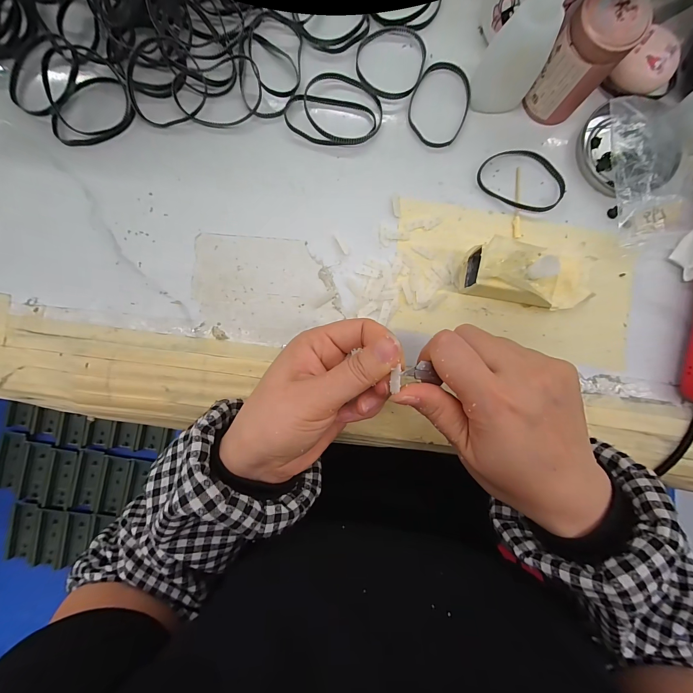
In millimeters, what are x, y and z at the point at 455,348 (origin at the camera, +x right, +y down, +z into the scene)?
(57, 1, 161)

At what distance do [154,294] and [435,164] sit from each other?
0.830 feet

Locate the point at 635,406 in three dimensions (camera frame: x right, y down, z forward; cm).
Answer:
(23.4, 4.9, 24.8)

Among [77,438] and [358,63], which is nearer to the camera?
[358,63]

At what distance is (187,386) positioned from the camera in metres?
0.241

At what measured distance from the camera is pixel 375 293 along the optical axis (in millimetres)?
247

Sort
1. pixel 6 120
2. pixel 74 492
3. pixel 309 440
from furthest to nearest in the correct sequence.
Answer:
pixel 74 492 > pixel 6 120 > pixel 309 440

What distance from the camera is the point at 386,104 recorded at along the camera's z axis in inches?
9.95

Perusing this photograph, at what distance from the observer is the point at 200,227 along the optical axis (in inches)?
9.90

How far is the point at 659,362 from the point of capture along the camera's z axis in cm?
25.5

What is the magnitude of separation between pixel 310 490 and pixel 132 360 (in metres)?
0.171

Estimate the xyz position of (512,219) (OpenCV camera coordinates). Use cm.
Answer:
(13.6, -10.4, 25.1)

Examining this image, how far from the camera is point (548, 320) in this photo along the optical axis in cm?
25.2

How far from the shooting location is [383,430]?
9.71 inches

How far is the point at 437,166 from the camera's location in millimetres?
254

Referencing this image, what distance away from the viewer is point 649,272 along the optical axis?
0.834 ft

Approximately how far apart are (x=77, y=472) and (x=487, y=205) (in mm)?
711

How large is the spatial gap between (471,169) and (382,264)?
0.357 ft

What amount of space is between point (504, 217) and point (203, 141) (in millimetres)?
254

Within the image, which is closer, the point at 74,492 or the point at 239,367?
the point at 239,367

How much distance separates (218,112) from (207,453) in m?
0.264

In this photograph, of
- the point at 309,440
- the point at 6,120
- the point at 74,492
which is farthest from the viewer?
the point at 74,492

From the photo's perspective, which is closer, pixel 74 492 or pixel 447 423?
pixel 447 423
